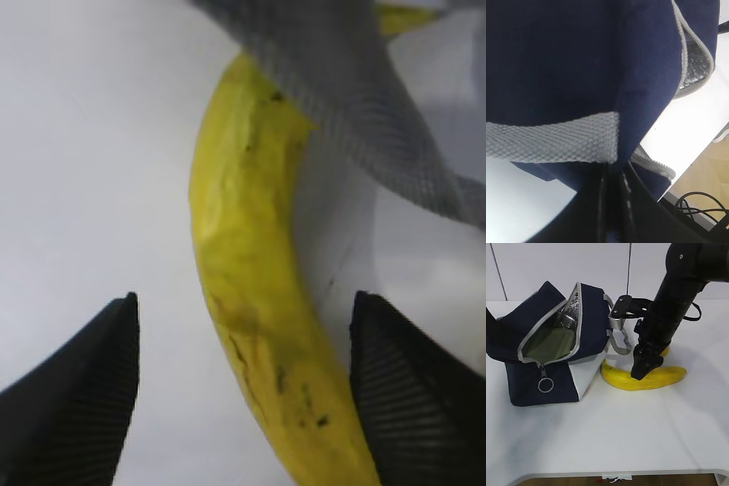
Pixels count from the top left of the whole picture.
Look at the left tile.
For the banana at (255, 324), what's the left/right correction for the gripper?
right: 0.004 m
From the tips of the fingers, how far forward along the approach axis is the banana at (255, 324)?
0.019 m
